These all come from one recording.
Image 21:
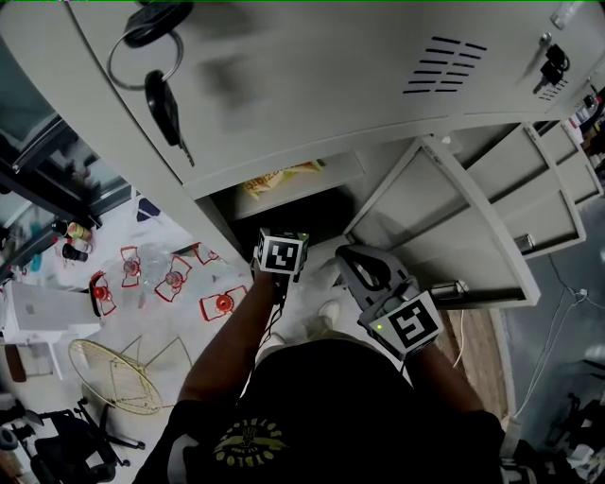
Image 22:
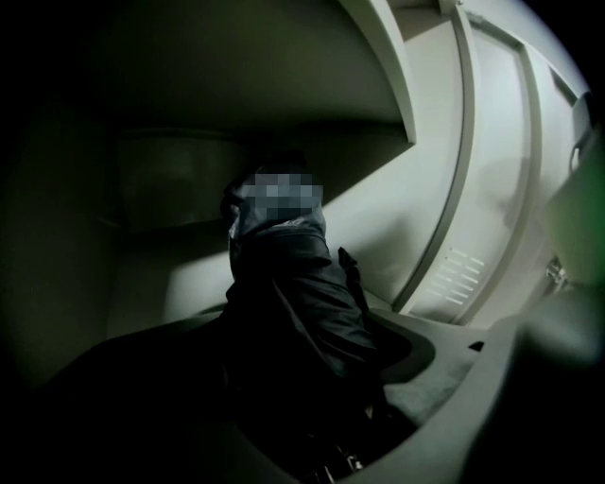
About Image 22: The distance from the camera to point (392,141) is 12.8 cm.
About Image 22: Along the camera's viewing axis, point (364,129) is 14.3 cm out.
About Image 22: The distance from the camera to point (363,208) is 18.2 cm.
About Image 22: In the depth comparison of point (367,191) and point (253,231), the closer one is point (253,231).
